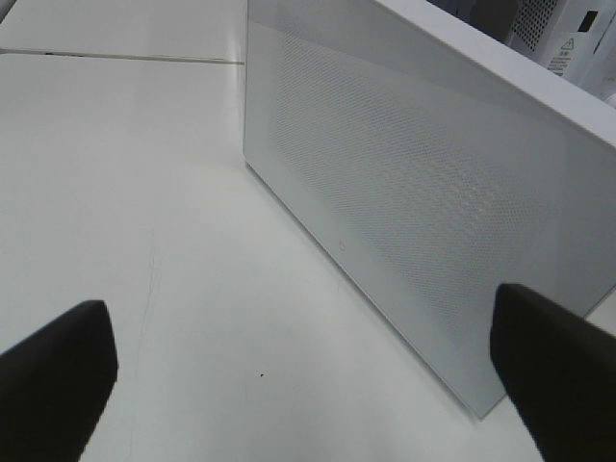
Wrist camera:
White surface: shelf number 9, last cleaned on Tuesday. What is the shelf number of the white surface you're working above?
Shelf number 9
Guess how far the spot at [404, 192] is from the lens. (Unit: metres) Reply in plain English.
The spot at [404, 192] has a depth from the camera of 0.311 m.
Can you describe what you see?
A large grey panel with a pale top edge stands on a mostly bare white surface, with two dark gripper fingers at the lower sides and some equipment in the top right background.
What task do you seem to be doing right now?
Unclear; nothing is being held
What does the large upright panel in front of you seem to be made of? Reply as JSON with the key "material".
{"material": "painted metal"}
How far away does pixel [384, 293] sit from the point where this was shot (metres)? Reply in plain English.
Relative to the camera, pixel [384, 293] sits at a depth of 0.392 m.
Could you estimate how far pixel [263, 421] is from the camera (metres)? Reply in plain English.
The picture puts pixel [263, 421] at a depth of 0.353 m.
